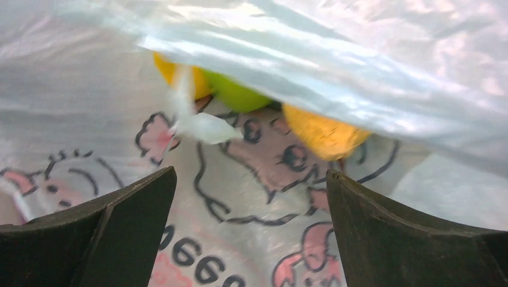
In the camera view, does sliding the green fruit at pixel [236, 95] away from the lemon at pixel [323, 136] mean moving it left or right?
Left.
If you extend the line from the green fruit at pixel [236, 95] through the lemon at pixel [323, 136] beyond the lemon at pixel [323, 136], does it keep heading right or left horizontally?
Right.
